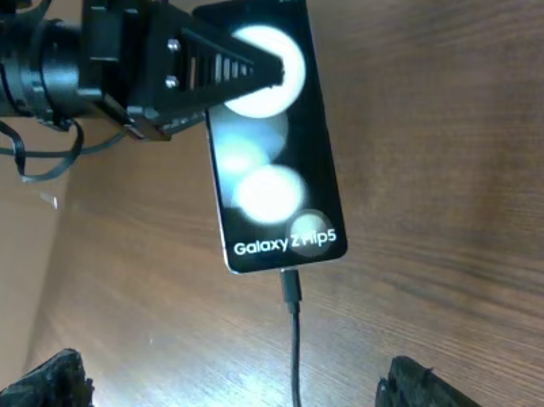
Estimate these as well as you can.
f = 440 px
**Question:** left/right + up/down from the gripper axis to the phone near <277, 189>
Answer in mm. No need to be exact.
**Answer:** 22 millimetres to the right, 24 millimetres down.

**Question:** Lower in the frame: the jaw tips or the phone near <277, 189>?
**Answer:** The jaw tips.

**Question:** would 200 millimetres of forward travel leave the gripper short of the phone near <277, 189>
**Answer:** No.

